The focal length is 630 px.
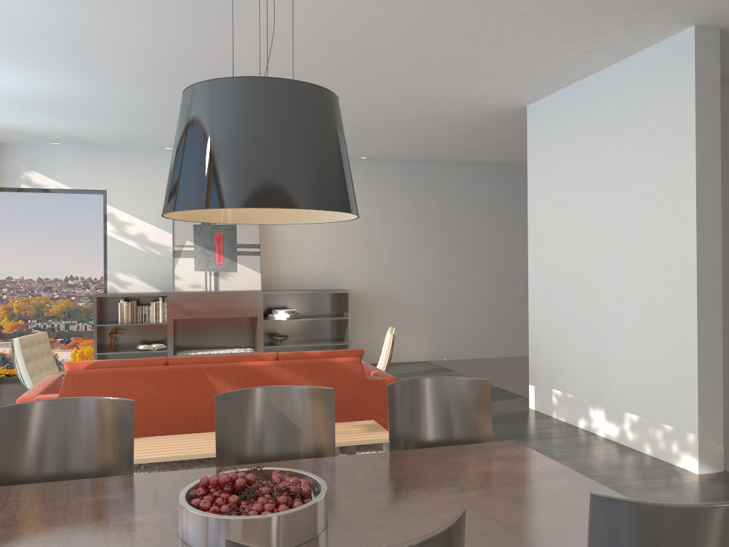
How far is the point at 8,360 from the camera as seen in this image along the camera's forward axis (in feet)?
27.6

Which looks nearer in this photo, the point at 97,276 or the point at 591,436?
the point at 591,436

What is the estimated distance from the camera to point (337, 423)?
14.7 feet

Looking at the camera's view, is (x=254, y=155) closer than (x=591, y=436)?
Yes

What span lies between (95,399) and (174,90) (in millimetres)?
4191

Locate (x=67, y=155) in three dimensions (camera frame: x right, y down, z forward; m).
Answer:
(-4.03, -1.53, 8.57)

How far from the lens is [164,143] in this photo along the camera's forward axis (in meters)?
8.39

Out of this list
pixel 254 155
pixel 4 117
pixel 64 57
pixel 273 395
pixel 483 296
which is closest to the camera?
pixel 254 155

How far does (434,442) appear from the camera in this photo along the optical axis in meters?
2.77

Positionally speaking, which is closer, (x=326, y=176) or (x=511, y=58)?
(x=326, y=176)

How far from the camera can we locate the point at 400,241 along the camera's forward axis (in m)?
9.88

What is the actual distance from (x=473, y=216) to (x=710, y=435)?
616 cm

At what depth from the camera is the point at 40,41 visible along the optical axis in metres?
4.65

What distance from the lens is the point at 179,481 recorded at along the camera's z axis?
2211 millimetres

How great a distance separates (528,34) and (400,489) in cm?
363

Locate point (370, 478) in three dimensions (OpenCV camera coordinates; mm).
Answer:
(21, 741, 2219)

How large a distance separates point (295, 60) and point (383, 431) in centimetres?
299

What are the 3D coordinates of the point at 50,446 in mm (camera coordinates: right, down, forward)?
(-1173, 665, 2356)

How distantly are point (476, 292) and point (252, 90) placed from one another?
891 centimetres

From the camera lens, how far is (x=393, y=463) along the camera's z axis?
7.87ft

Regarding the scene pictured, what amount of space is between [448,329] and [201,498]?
847 centimetres

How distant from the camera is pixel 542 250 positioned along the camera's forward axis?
6326 millimetres

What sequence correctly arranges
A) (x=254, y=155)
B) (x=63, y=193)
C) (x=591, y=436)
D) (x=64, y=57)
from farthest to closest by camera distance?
(x=63, y=193) > (x=591, y=436) > (x=64, y=57) > (x=254, y=155)
